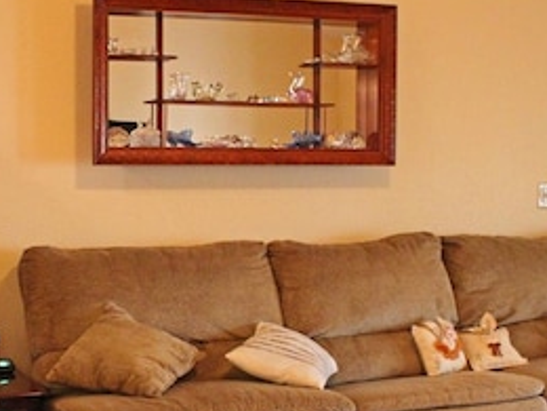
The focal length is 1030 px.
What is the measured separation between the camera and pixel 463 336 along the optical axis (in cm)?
425

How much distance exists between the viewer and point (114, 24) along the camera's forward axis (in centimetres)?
407

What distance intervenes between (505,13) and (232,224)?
167cm

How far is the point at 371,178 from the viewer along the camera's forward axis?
15.3 ft

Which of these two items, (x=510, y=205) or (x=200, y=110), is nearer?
(x=200, y=110)

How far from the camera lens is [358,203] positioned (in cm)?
465

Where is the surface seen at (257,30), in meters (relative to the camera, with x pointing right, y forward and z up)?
(-0.07, 4.34, 0.72)

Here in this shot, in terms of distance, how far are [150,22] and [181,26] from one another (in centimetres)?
14

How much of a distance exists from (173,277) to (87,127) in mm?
721

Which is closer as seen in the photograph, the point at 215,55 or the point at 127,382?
the point at 127,382

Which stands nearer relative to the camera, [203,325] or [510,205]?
[203,325]

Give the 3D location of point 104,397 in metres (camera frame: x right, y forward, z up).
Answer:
(-0.56, 3.38, -0.64)

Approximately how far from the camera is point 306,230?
4.54 metres

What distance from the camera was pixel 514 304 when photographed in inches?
175

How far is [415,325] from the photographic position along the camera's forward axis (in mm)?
4194

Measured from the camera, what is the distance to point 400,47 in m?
4.73

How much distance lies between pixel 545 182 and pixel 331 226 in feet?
3.77

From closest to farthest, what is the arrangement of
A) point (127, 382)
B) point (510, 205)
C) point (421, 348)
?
point (127, 382) → point (421, 348) → point (510, 205)

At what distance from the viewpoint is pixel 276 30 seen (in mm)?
4375

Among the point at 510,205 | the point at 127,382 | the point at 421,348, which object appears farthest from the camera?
the point at 510,205

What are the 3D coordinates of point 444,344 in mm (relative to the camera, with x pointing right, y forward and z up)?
(664, 4109, -544)

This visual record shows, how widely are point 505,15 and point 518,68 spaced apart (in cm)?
25

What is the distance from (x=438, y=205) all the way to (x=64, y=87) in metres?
1.81
